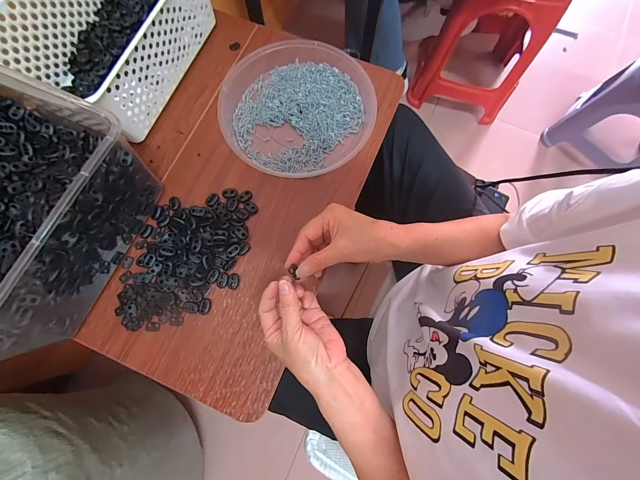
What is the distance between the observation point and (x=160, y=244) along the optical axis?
40.1cm

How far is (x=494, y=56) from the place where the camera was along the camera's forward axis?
1.137m

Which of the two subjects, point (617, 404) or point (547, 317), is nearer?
point (617, 404)

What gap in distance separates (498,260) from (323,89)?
0.362 m

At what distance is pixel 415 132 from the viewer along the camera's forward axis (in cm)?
52.7

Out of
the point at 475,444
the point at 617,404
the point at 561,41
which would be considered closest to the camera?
the point at 617,404

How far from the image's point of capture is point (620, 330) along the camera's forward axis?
0.533 feet

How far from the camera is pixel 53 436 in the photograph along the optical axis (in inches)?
16.88

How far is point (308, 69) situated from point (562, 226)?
0.424m

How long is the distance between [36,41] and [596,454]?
2.468 feet

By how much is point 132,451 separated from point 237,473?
485 mm

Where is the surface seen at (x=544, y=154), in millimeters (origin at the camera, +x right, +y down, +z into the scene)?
(841, -320, 1068)

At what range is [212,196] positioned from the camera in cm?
43.0

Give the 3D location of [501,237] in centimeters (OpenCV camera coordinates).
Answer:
(21.6, -0.3, 33.9)

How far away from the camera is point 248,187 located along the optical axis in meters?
0.433

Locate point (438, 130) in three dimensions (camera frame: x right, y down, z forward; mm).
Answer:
(462, -428, 1119)

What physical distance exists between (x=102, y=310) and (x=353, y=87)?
1.647 ft

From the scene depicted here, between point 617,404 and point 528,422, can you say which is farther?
point 528,422

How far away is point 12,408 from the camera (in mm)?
423

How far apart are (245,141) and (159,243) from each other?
202 mm

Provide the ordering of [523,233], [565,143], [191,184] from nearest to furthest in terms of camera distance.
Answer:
[523,233], [191,184], [565,143]

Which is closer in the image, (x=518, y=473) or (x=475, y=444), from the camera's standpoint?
(x=518, y=473)

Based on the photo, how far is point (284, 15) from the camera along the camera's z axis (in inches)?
42.67
